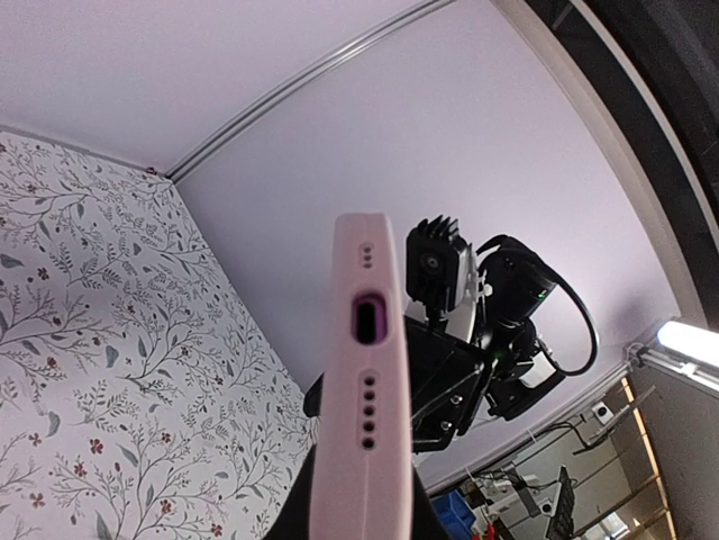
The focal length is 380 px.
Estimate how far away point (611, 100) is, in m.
2.014
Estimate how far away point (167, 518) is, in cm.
30.0
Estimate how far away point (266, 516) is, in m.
0.059
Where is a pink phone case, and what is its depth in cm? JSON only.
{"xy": [361, 500], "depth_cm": 4.9}
